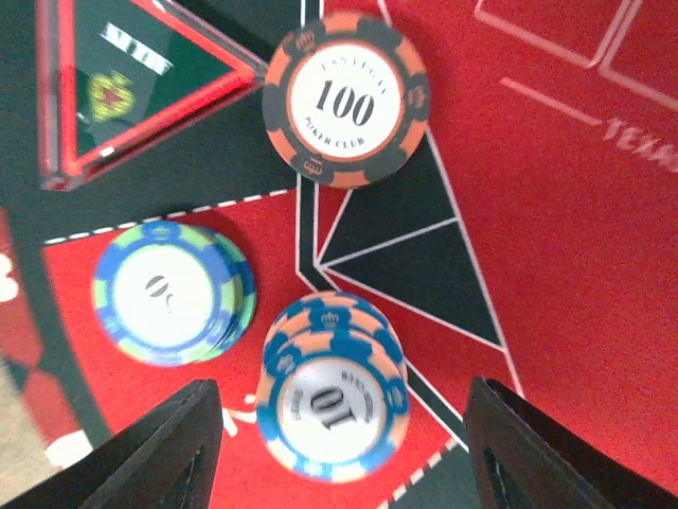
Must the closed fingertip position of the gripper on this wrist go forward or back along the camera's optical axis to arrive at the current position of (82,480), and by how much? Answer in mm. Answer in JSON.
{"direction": "back", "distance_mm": 40}

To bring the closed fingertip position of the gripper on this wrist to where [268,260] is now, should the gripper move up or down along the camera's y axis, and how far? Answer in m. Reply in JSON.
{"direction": "up", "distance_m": 0.033}

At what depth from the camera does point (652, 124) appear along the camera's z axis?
0.361 ft

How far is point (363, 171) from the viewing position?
9.9cm

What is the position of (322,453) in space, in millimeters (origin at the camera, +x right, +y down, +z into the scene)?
(-4, 52, 107)

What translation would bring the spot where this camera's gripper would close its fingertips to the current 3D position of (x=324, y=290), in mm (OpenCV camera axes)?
(-5, -24, 24)

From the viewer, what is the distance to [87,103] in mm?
114

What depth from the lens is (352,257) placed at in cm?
11.8

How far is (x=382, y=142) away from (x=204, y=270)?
5.7cm

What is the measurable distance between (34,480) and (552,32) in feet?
0.673

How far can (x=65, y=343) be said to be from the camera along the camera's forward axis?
0.412 feet

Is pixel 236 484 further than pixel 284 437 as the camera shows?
Yes

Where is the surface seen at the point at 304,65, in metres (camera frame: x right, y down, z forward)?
(-0.008, -0.044, 0.097)

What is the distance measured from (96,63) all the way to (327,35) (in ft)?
0.215

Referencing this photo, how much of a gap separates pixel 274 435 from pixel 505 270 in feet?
0.253

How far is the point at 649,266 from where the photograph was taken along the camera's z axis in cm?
11.4

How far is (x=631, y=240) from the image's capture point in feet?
0.373

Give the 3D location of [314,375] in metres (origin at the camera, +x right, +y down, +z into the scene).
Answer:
(-0.006, 0.031, 0.105)

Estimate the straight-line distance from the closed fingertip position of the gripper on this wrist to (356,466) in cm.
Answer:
2.4

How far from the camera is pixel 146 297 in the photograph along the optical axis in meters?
0.112

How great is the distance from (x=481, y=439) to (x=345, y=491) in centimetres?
5.5

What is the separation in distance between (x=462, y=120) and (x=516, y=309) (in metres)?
0.055

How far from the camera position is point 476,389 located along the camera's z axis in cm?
9.4
